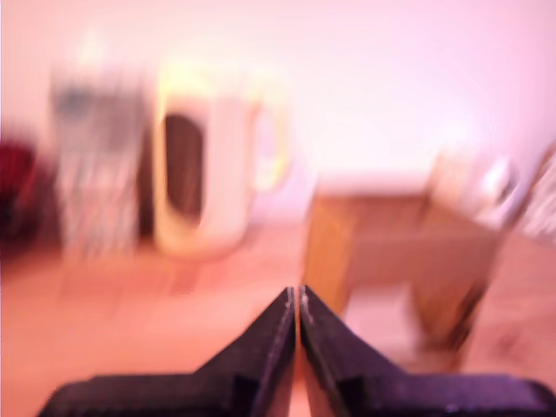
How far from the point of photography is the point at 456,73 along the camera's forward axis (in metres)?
0.777

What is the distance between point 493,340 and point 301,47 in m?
0.537

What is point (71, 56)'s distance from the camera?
591mm

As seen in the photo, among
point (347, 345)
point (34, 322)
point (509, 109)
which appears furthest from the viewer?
point (509, 109)

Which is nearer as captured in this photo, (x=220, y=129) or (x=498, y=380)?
(x=498, y=380)

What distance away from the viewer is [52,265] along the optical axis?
59.9 centimetres

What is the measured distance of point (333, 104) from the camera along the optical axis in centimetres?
73.5

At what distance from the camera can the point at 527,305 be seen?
23.20 inches

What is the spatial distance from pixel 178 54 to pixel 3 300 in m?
0.433

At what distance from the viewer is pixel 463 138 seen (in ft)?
2.759

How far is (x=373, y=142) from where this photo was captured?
0.789 metres

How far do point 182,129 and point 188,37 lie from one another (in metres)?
0.183

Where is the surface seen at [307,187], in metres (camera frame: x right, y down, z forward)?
(0.056, -0.050, 0.793)

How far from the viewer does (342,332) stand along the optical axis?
0.095m

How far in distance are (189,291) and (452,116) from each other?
628mm

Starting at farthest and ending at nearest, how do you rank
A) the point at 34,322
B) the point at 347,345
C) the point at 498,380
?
the point at 34,322 > the point at 347,345 > the point at 498,380

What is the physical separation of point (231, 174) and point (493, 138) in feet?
2.011

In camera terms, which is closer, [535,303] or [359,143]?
[535,303]

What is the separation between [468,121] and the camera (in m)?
0.827

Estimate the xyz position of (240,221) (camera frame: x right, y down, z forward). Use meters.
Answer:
(-0.066, 0.015, 0.642)

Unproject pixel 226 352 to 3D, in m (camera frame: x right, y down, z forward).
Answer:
(-0.012, 0.031, 0.086)

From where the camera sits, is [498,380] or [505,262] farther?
[505,262]

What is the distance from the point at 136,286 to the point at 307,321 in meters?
0.513
